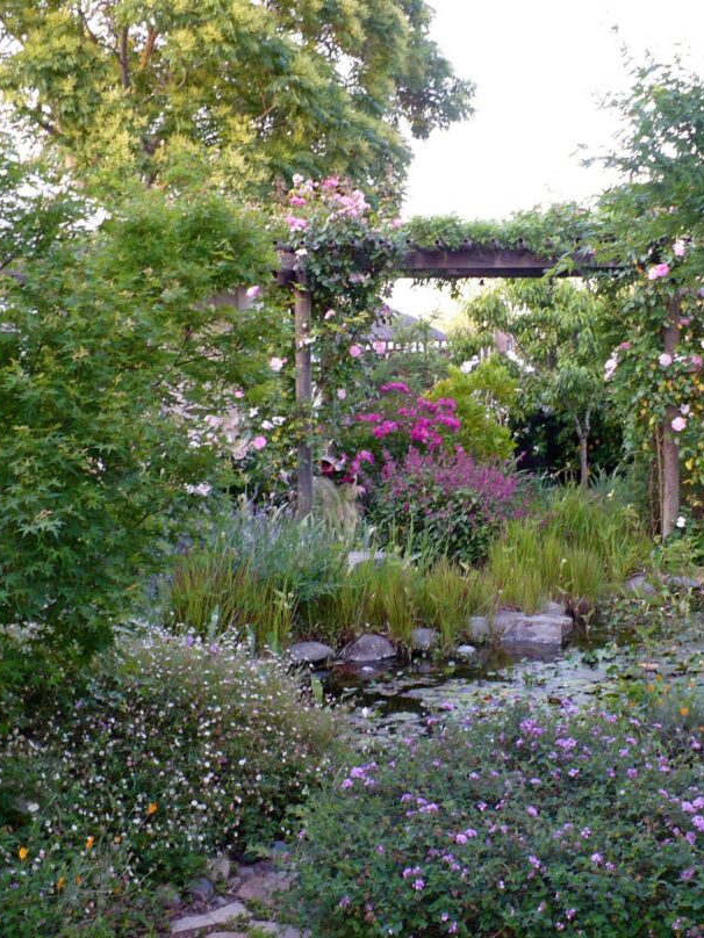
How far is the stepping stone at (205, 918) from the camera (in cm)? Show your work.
Endpoints: (169, 931), (246, 908)
Physical size ≈ 21.2 cm
Size in pixels = √((246 - 169)² + (931 - 908)²) = 80 px
Focal length ≈ 1080 px
Distance = focal length · physical size / size in pixels = 1080 · 21.2 / 80 = 286.2 cm
